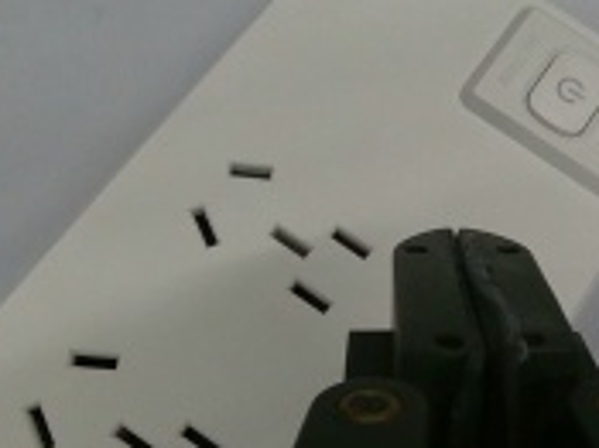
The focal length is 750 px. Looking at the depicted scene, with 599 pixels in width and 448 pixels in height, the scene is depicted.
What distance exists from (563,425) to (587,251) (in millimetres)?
73

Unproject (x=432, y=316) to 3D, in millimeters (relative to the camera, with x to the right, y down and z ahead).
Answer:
(15, 11, 84)

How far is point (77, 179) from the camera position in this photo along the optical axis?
0.558 ft

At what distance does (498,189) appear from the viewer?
0.465ft

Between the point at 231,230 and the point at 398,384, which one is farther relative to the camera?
the point at 231,230

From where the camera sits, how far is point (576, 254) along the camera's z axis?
0.450 feet

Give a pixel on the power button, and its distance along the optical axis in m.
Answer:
[566,94], 0.146 m

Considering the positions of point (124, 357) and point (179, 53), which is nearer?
point (124, 357)

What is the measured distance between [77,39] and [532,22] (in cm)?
10.3

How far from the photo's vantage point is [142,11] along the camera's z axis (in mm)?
185

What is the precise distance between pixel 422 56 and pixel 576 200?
4.3 cm

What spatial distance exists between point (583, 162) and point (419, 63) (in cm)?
3.8

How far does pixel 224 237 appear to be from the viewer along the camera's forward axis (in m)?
0.139

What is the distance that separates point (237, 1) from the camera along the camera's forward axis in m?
0.185

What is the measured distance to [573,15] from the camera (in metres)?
0.183

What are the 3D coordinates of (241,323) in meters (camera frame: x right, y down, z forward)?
(-0.010, 0.018, 0.134)

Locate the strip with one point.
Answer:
[104,288]

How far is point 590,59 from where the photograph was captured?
148 mm

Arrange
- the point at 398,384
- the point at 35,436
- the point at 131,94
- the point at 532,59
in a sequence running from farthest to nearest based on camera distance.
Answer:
the point at 131,94
the point at 532,59
the point at 35,436
the point at 398,384
